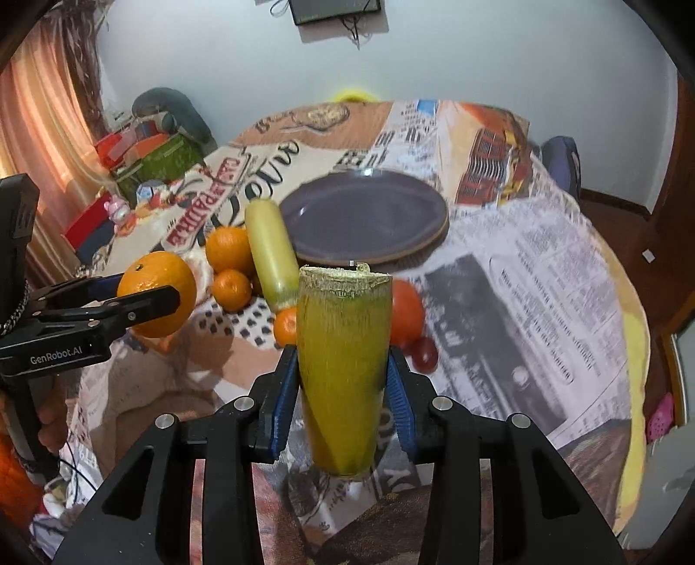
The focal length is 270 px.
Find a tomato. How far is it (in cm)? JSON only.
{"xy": [408, 312], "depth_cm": 17.0}
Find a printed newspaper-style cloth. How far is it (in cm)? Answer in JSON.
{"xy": [527, 297], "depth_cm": 19.1}
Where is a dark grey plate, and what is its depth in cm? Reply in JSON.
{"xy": [372, 216], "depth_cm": 28.7}
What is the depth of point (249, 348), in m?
0.206
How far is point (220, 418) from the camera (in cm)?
6.8
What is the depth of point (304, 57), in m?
0.936
